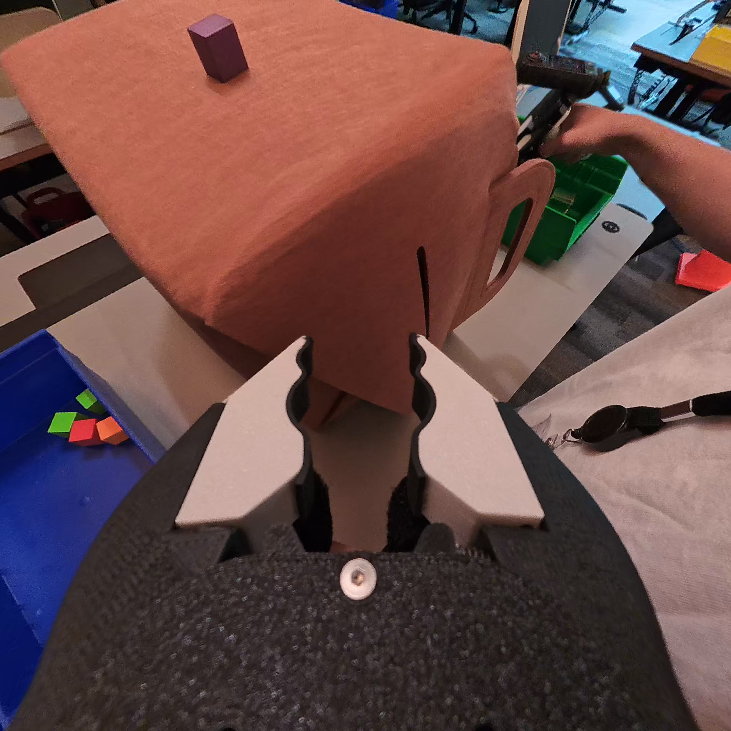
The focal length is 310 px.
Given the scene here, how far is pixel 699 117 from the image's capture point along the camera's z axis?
273.4 cm

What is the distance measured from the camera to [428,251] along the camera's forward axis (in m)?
0.21

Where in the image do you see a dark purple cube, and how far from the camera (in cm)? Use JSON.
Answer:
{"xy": [218, 47], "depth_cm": 21.6}

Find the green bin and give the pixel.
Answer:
(562, 209)

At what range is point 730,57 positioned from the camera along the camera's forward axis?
1.72m

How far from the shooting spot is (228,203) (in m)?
0.17

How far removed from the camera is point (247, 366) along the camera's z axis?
0.20 meters

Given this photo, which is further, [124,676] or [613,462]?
[613,462]

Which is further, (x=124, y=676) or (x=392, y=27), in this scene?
(x=392, y=27)

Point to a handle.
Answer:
(514, 233)

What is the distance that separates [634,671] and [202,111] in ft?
1.05

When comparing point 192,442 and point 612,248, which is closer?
point 192,442

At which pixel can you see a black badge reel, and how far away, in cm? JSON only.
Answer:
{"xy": [616, 423], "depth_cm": 22.1}

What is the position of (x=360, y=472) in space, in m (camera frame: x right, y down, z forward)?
(-0.006, 0.134, 0.385)

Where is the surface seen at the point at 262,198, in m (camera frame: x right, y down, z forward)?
(-0.055, -0.089, 0.164)

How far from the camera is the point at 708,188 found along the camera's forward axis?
0.39 meters

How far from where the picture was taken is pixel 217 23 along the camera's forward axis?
0.21 meters

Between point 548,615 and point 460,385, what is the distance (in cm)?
6.2

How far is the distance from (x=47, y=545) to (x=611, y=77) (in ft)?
17.43

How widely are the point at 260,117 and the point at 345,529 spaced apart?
15.34 inches

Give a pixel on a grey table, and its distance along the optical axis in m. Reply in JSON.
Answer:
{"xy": [526, 304], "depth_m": 0.513}

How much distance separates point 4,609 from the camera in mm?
303

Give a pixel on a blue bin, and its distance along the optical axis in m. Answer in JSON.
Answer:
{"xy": [59, 494], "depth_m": 0.361}
